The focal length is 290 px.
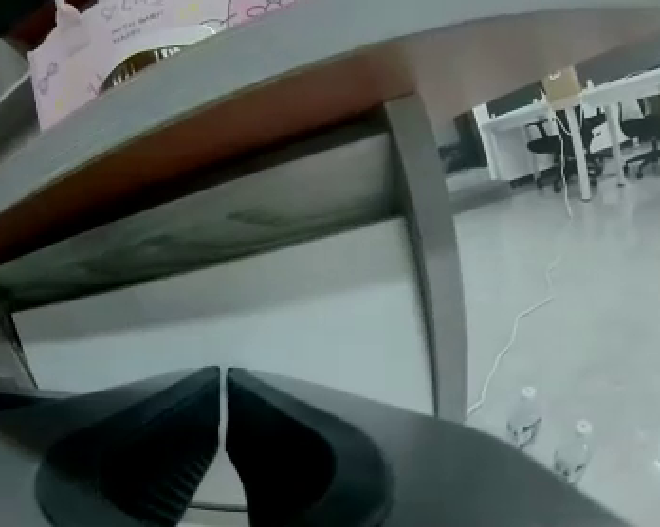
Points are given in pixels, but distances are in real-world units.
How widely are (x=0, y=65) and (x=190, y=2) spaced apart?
0.543 m

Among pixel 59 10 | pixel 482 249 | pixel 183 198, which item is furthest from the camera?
pixel 482 249

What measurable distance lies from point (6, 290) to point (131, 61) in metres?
0.145

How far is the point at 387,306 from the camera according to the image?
0.348 feet

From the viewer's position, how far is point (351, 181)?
0.305 ft

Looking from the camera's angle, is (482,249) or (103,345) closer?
(103,345)

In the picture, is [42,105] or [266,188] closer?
[266,188]

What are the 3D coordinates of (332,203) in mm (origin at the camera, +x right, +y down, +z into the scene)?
(1, -20, 98)

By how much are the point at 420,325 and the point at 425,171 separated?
0.054m

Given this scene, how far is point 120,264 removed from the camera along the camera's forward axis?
0.317 ft

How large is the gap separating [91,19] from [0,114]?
1.368 feet

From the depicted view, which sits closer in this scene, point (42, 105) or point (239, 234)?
point (239, 234)

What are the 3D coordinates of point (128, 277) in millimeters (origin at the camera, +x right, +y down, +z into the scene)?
(-86, 8, 103)

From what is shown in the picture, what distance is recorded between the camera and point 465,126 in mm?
3032

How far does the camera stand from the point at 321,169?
88 mm

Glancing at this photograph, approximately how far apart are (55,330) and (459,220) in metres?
2.921

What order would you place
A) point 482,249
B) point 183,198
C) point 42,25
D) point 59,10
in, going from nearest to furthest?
point 183,198, point 59,10, point 42,25, point 482,249

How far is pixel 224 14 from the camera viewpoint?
19.8 cm

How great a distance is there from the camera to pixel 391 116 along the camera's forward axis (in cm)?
8.1

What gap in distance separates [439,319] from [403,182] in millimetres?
45

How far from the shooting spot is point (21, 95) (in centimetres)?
27.3

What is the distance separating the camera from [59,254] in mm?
86

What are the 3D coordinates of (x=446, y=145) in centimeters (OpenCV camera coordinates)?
(134.8, -126.1, 310.8)
